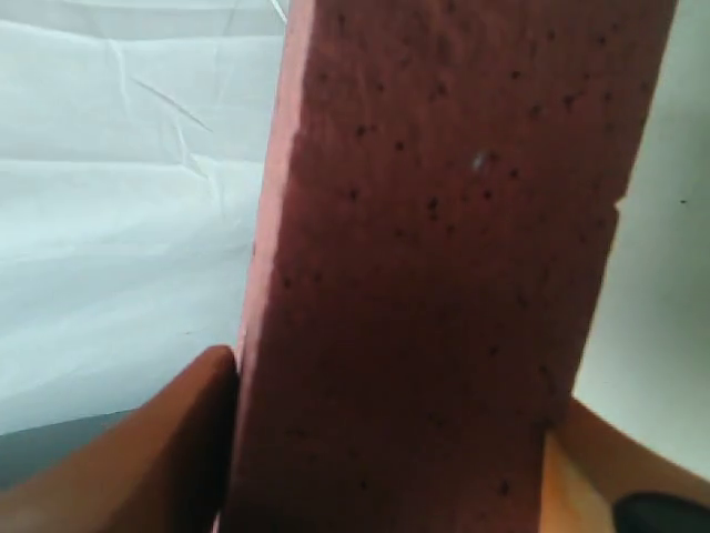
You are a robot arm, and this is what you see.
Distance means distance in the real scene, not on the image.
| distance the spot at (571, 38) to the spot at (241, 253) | 499 millimeters |
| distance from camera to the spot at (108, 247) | 489 millimeters |
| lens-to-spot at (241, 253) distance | 548 millimeters |
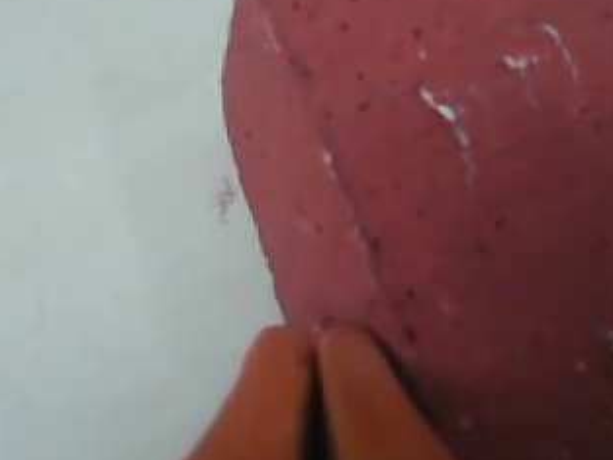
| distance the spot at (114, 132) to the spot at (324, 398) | 86 millimeters |
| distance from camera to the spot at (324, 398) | 99 millimeters |
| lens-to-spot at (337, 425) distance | 93 millimeters |
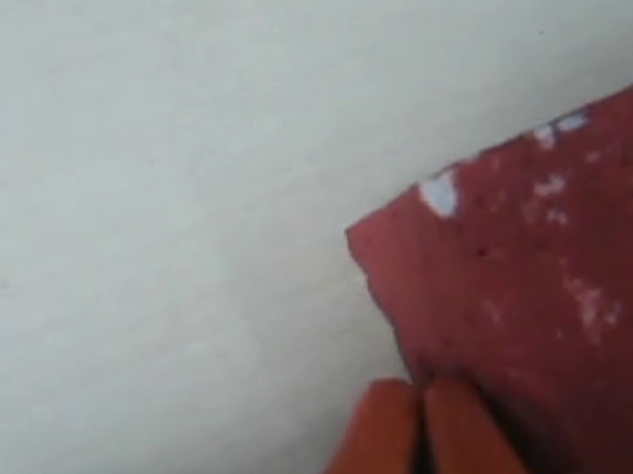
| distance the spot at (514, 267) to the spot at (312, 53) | 59 millimeters |
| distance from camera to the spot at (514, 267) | 111 millimeters |
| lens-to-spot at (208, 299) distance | 144 millimeters |
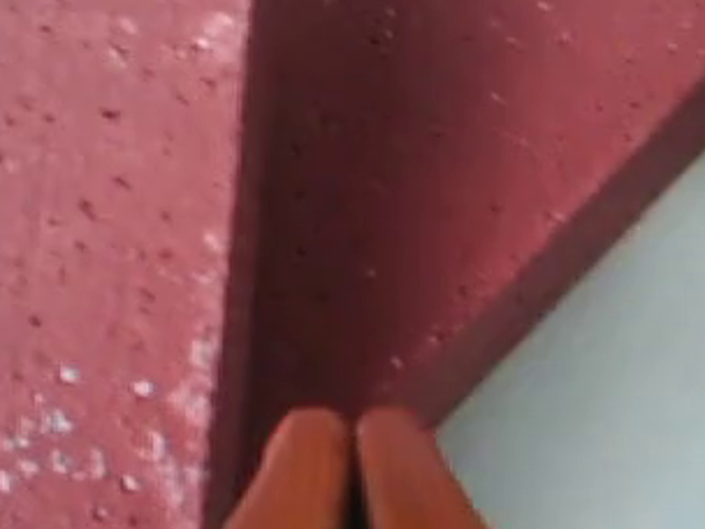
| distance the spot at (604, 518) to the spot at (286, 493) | 147 millimeters |
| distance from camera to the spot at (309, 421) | 113 millimeters |
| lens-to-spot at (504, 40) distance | 221 millimeters |
